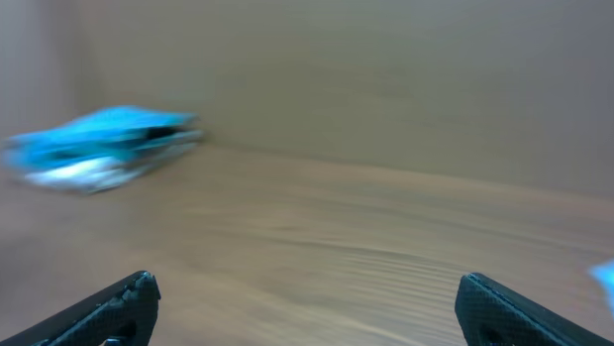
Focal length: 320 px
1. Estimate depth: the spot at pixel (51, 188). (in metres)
about 0.590 metres
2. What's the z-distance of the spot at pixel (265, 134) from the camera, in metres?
about 0.715 metres
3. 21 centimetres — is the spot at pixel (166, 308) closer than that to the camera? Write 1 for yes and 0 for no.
0
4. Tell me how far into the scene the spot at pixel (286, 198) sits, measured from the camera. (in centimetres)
about 53.5 centimetres
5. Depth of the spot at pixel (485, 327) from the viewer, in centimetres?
about 8.2 centimetres
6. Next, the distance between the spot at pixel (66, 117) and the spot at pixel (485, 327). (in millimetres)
about 1153 millimetres
